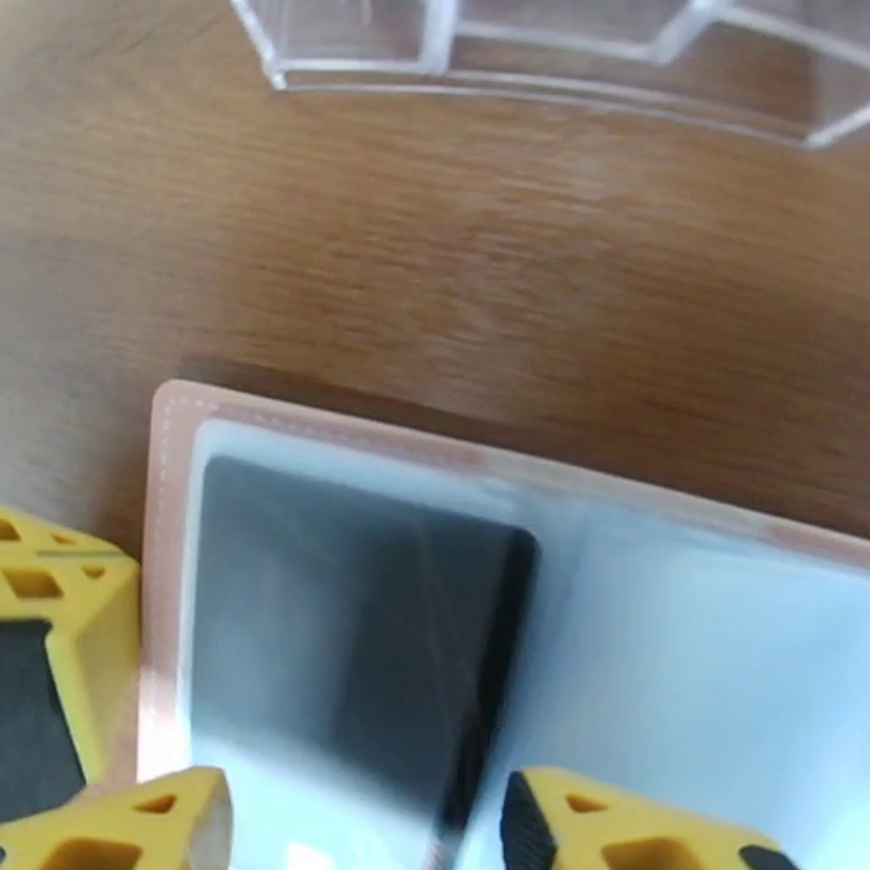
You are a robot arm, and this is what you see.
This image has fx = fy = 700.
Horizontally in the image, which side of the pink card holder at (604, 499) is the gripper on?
left
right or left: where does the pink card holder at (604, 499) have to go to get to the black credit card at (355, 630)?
left
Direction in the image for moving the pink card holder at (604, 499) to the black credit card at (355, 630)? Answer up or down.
down
